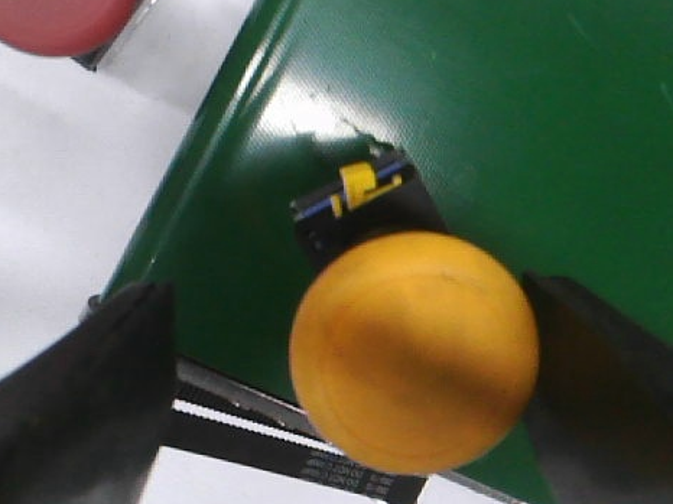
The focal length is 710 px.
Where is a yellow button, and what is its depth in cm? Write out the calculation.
Pixel: (416, 353)
Edges: (291, 353), (537, 353)
Apparent size = 537 − 291 = 246 px
Physical size ≈ 3.8 cm
Depth = focal length × physical size / apparent size = 710 × 3.8 / 246 = 11.0 cm
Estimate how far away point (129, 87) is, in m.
0.23
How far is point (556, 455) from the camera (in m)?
0.11
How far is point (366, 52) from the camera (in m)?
0.18
